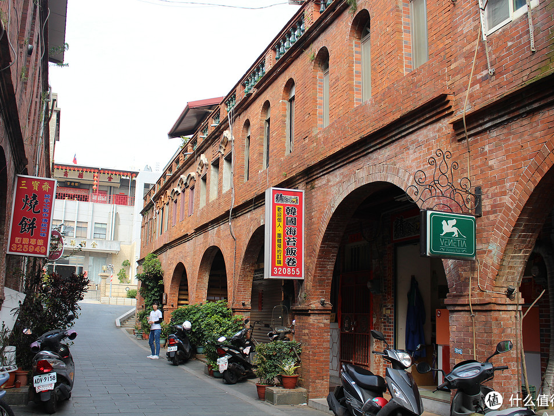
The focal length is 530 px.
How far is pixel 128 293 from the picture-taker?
149 feet

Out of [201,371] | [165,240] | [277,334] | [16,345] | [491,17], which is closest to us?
[491,17]

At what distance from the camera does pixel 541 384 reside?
7832 millimetres

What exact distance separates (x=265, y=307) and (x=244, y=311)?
3.45 metres

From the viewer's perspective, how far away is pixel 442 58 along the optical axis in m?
7.28

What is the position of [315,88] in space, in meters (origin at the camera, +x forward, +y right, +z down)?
(11.19, 0.82, -2.52)

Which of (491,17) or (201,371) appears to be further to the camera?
(201,371)

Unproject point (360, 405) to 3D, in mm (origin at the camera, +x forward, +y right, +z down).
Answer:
(6359, 1003, 2362)

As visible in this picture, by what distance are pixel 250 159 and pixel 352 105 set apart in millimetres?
5374

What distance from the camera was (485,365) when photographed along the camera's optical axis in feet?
17.5

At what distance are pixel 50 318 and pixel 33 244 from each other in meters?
1.76

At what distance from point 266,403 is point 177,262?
41.6 feet

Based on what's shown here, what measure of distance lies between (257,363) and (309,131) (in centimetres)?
479

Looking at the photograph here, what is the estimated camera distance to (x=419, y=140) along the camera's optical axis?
7.59 metres

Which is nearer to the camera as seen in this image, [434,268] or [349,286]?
[434,268]

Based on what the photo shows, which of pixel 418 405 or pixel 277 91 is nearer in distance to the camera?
pixel 418 405

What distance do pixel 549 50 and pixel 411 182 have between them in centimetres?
258

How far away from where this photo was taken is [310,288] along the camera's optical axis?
10258mm

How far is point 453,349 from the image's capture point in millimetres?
6422

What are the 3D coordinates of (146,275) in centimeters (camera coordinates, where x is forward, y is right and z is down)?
(2517, -621, 319)

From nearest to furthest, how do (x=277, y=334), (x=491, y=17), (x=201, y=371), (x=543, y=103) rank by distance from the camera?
(x=543, y=103), (x=491, y=17), (x=277, y=334), (x=201, y=371)

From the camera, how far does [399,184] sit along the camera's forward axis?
7860mm

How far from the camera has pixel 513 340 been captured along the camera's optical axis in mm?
5955
